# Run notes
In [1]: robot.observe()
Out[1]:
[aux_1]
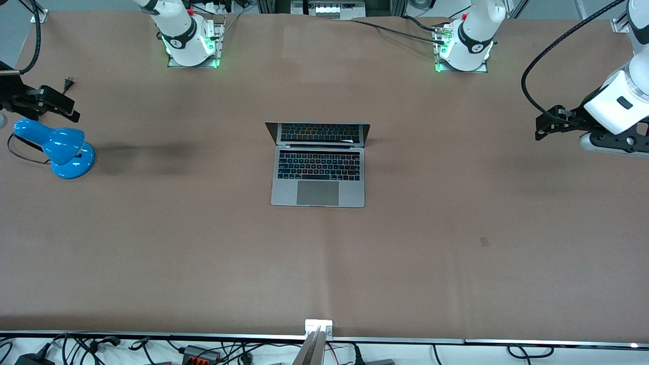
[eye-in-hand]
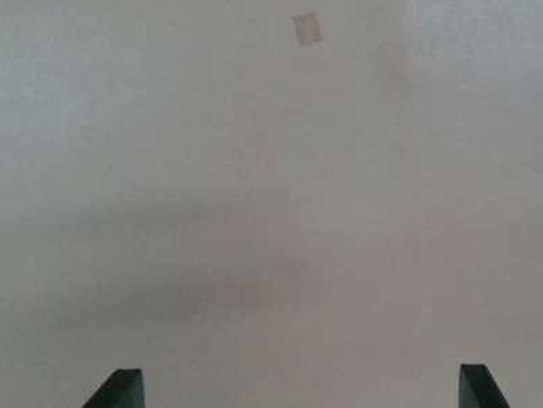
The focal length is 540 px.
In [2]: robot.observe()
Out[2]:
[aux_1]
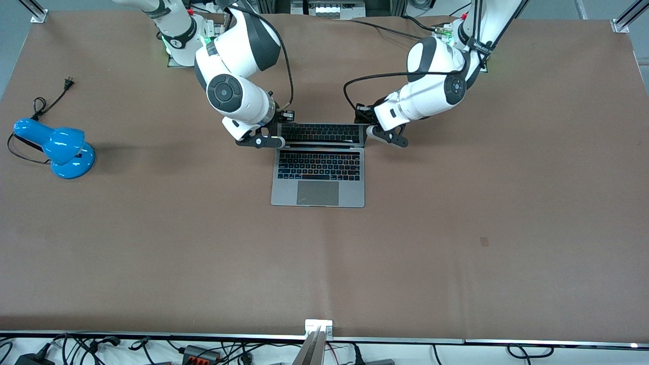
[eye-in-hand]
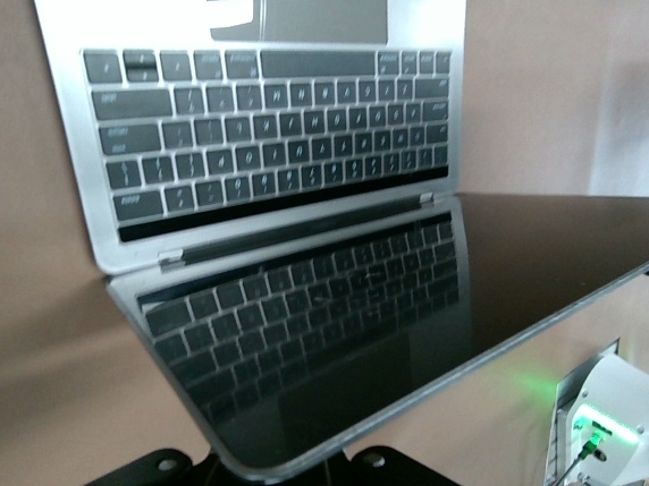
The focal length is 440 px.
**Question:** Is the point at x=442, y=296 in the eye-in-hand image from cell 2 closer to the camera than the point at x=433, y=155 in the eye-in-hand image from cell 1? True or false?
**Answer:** True.

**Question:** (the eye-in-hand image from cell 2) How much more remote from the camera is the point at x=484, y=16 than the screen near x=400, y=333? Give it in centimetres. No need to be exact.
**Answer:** 25

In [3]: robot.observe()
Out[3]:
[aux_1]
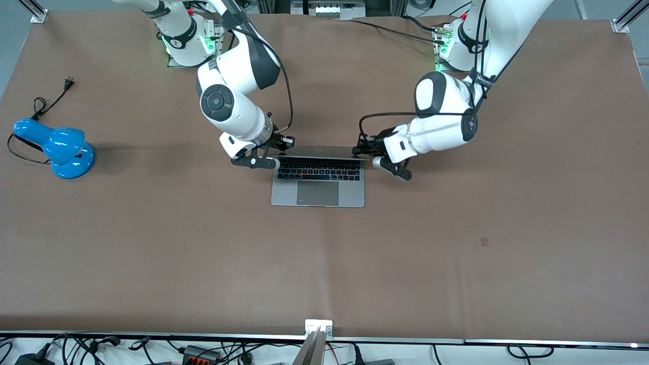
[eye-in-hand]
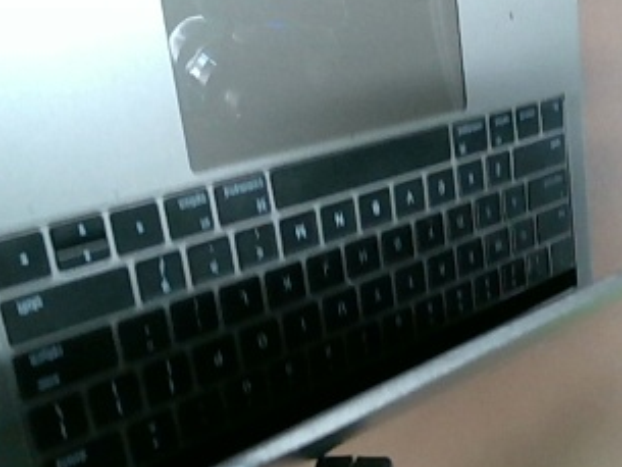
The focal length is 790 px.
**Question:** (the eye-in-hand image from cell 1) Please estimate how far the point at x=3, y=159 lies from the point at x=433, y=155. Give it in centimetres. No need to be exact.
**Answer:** 45

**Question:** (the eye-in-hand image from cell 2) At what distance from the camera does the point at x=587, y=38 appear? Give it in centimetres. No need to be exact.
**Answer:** 48

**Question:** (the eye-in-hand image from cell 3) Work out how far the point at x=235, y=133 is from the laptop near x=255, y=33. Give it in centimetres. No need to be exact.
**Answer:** 4

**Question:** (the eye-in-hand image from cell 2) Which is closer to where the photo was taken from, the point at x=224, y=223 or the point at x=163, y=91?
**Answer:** point at x=163, y=91

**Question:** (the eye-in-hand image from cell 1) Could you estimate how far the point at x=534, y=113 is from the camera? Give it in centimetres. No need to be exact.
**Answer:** 51

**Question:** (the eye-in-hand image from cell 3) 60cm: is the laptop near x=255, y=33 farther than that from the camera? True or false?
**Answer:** False.

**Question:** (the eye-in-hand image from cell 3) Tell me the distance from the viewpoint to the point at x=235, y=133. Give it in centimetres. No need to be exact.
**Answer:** 29

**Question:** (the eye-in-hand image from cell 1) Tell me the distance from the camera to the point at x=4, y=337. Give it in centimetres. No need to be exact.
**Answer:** 63

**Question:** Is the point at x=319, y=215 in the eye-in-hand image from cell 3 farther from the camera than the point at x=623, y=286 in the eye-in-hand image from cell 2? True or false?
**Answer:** False.

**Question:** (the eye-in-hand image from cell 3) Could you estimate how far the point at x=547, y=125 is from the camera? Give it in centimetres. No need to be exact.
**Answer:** 39

